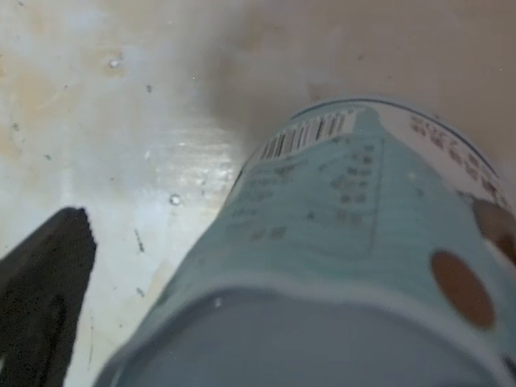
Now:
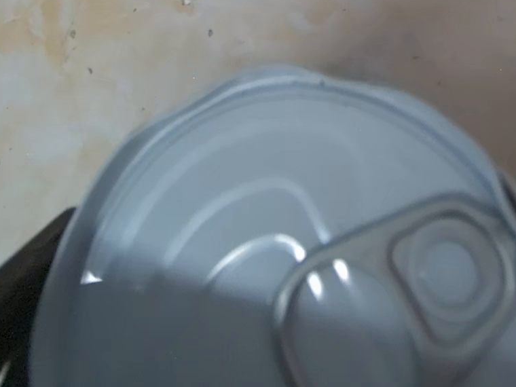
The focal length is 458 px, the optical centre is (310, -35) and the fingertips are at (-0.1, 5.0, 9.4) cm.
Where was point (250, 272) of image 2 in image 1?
out of view
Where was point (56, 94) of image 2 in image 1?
[25, 187]
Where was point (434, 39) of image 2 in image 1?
[374, 33]
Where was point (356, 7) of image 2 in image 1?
[285, 22]
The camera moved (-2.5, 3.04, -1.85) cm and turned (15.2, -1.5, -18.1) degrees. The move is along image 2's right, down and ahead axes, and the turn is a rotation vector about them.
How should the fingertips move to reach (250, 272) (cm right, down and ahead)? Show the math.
Match in image 1: out of view, so can't triangulate
Depth by eye ≈ 6.6 cm
Right of the camera ≈ -0.9 cm
Down from the camera ≈ 4.2 cm
Offset = (right, down, depth) - fingertips = (-0.9, 4.2, 6.6) - (-0.1, 5.0, 9.4) = (-0.8, -0.8, -2.8) cm
Between the fingers? no
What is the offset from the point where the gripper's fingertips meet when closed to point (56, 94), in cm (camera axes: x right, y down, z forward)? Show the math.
Match in image 1: (25, 187)
Lens distortion: small
Corrected for the turn = (25, 187) rotated by (-15.2, 1.5, 18.1) degrees = (-83, 233)
Shift in x = -83 - 56 = -139 px
Pixels from centre = -83 - 310 = -393 px
Depth = (focal length · move right - pixels from centre · move ahead) / shift = (458 · (-2.5) - (-393) · (-1.85)) / (-139) = (-1145 - 727.05) / (-139) = -1872.05 / (-139) = 13.5 cm
Right of the camera ≈ -7.5 cm
Down from the camera ≈ 3.6 cm
Offset = (right, down, depth) - fingertips = (-7.5, 3.6, 13.5) - (-0.1, 5.0, 9.4) = (-7.4, -1.4, 4.1) cm
Between the fingers? no
